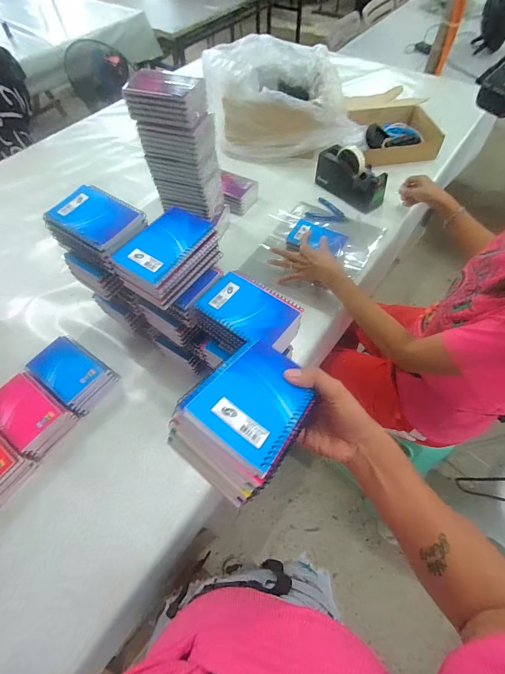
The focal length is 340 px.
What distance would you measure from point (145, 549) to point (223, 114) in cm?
119.5

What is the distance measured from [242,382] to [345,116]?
39.08 inches

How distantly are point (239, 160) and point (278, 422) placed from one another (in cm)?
105.6

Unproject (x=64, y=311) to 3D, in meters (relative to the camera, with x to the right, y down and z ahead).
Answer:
(-0.429, -0.058, 0.766)

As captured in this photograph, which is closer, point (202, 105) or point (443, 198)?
point (202, 105)

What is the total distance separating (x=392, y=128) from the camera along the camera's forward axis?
113.0 cm

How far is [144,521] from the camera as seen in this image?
0.551 metres

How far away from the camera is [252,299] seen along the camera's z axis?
1.591 ft

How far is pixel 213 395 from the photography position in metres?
0.287

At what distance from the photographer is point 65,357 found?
63.8 centimetres

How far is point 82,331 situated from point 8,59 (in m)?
1.649

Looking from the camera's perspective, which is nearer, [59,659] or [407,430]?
[59,659]

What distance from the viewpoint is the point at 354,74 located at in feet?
5.060

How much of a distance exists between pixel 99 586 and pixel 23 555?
133 millimetres

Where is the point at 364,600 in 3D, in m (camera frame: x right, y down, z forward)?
(0.393, 0.923, 1.173)

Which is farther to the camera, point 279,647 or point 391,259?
point 391,259

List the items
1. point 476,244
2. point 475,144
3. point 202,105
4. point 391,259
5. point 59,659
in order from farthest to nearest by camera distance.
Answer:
point 475,144
point 391,259
point 476,244
point 202,105
point 59,659

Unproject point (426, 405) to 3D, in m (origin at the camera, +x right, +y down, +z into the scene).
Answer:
(0.369, 0.145, 0.711)

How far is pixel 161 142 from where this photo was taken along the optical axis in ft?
2.296

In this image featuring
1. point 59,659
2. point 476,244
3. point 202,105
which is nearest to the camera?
point 59,659

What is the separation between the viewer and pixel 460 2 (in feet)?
4.291

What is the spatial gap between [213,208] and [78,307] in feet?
1.344

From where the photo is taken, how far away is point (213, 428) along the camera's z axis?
26.6cm
